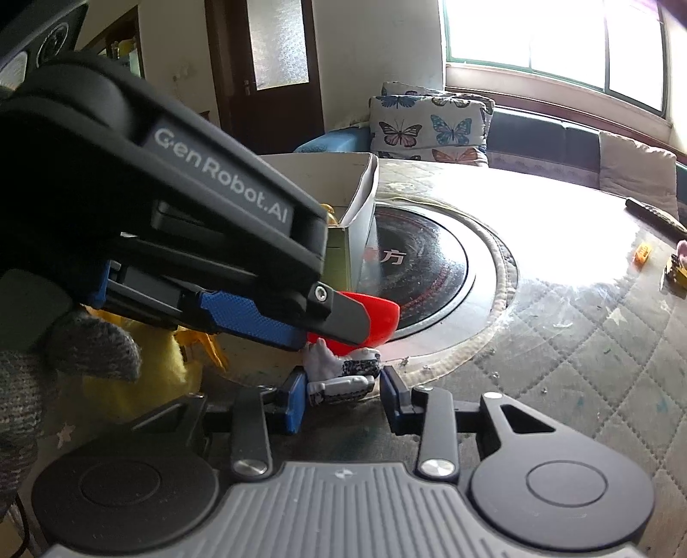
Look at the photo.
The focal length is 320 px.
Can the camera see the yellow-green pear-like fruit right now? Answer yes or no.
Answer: no
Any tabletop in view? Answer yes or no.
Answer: yes
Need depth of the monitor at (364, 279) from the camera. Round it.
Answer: not in the image
